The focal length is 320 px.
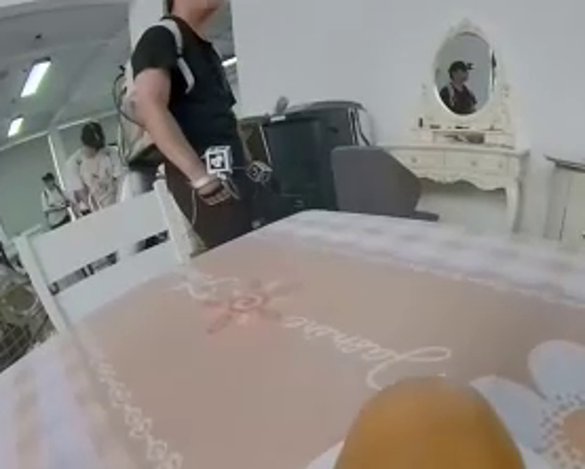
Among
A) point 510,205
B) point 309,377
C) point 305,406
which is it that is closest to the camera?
point 305,406

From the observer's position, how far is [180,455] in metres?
0.184

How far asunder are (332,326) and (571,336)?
8.33 inches

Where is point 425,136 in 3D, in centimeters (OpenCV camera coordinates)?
(94.7, -79.5, 234.9)

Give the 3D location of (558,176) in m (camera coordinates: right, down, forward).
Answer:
(1.395, -0.429, 1.393)

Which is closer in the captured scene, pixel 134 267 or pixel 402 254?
pixel 402 254

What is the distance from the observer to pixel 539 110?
1.748 metres

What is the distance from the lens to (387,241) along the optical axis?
1.506ft

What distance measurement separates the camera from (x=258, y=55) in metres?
3.382

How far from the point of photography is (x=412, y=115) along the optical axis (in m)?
2.414

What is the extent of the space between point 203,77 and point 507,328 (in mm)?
1290

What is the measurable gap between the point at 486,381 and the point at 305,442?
0.128m

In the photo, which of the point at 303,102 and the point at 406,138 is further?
the point at 303,102

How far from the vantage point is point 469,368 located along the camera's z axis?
0.183 meters

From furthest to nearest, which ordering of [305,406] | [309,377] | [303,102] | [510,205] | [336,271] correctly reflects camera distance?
[303,102], [510,205], [336,271], [309,377], [305,406]

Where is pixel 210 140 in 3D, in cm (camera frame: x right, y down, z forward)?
(-30.2, -33.9, 125.6)

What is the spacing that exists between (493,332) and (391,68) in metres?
2.687

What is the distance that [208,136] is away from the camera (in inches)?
49.14

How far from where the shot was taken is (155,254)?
0.843 metres

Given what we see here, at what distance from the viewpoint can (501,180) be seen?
1.704m

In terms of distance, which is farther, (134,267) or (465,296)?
(134,267)

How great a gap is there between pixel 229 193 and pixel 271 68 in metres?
2.583

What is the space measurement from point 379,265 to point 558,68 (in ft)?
7.479
